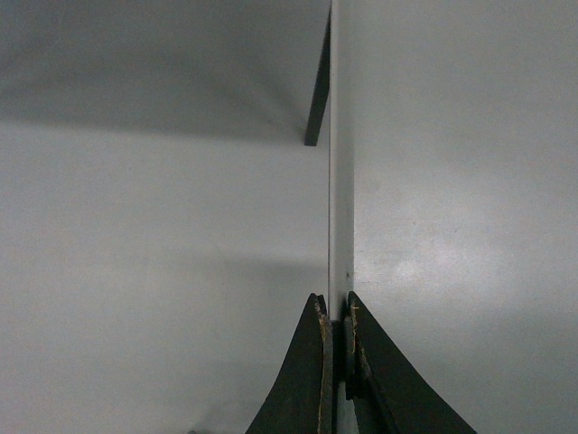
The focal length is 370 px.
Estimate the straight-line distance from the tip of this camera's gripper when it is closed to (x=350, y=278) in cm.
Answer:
2.1

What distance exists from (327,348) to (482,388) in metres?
0.058

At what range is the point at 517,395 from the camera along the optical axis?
0.347 feet

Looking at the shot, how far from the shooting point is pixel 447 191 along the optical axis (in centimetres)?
11.4

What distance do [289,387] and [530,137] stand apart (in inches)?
4.88

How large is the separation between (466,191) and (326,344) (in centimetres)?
7.0

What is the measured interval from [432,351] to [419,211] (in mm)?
42

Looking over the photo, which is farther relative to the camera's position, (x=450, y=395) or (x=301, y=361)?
(x=450, y=395)

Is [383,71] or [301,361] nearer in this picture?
[301,361]

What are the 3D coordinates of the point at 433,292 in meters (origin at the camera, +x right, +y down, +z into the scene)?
(0.041, 0.021, 0.111)

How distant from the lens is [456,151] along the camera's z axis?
117mm

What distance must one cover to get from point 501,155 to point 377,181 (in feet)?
0.146

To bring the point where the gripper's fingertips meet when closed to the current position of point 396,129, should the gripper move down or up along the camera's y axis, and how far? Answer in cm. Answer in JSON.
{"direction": "up", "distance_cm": 5.4}

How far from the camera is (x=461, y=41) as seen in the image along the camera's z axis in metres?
0.144

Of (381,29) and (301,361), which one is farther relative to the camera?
(381,29)

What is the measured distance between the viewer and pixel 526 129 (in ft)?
0.435

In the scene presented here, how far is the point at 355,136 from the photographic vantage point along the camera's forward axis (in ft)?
0.441

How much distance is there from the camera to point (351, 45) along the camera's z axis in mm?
161

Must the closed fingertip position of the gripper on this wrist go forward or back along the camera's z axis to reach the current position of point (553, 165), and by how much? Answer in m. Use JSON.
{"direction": "forward", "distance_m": 0.032}

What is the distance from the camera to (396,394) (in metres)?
0.066

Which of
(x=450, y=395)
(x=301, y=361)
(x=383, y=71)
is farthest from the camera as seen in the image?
(x=383, y=71)

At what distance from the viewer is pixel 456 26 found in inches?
6.03

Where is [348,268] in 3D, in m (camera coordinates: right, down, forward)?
(0.016, 0.014, 0.119)

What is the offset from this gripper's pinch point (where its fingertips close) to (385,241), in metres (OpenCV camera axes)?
(0.020, -0.017, 0.019)

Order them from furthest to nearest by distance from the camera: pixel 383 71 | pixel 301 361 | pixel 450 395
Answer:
1. pixel 383 71
2. pixel 450 395
3. pixel 301 361

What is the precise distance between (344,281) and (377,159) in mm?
50

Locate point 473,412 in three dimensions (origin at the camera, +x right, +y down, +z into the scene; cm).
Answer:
(4.9, 5.3, 10.2)
